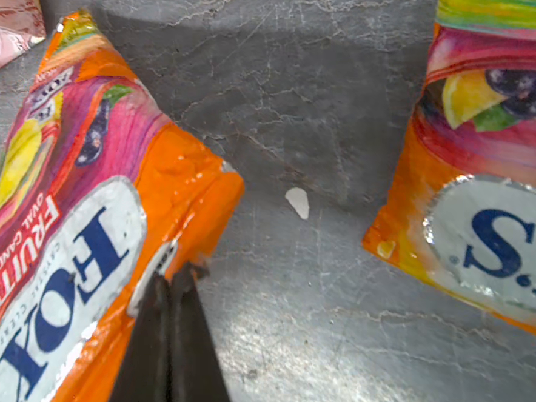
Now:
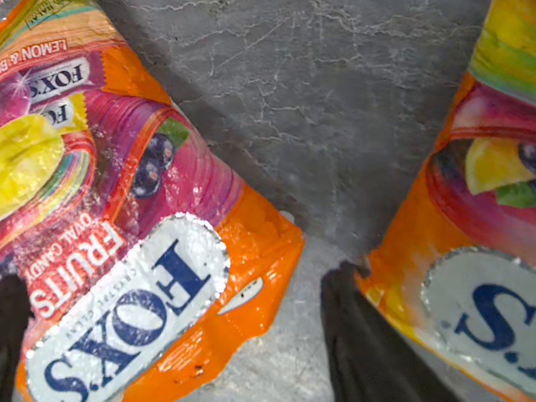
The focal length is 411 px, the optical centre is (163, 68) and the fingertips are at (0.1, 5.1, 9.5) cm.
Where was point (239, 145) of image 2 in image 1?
[245, 134]
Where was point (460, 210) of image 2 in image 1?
[446, 145]
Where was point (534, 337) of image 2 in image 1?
out of view
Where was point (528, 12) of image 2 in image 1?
out of view
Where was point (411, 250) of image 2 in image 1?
[410, 195]
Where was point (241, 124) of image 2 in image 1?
[244, 114]
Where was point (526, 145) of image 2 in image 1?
[492, 71]
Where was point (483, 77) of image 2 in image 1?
[446, 21]
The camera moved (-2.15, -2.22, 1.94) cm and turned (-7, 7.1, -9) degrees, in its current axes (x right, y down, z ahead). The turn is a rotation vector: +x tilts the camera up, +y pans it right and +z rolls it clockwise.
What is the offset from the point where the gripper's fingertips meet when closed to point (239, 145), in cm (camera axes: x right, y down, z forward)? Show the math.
Same point in image 1: (245, 134)
Lens distortion: small
Corrected for the turn = (245, 134) rotated by (7, -7.1, 9) degrees = (185, 90)
Parallax in y = 90 - 145 = -55 px
Pixels from centre = 90 - 68 = 22 px
Depth = (focal length * move down - pixels from centre * move ahead) / parallax = (411 * (-2.22) - 22 * 1.94) / (-55) = (-912.42 - 42.68) / (-55) = -955.1 / (-55) = 17.4 cm
Right of the camera ≈ 3.2 cm
Down from the camera ≈ 3.1 cm
Offset = (right, down, depth) - fingertips = (3.2, 3.1, 17.4) - (0.1, 5.1, 9.5) = (3.1, -2.0, 7.9) cm
Between the fingers? no
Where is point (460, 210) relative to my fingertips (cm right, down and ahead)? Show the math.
Same point in image 1: (446, 145)
Lens distortion: small
Corrected for the turn = (446, 145) rotated by (7, -7.1, 9) degrees = (362, 126)
Parallax in x = 362 - 460 = -98 px
Pixels from centre = 362 - 163 = 199 px
Depth = (focal length * move right - pixels from centre * move ahead) / parallax = (411 * (-2.15) - 199 * 1.94) / (-98) = (-883.65 - 386.06) / (-98) = -1269.71 / (-98) = 13.0 cm
Right of the camera ≈ 9.4 cm
Down from the camera ≈ 4.2 cm
Offset = (right, down, depth) - fingertips = (9.4, 4.2, 13.0) - (0.1, 5.1, 9.5) = (9.3, -0.9, 3.5) cm
Between the fingers? no
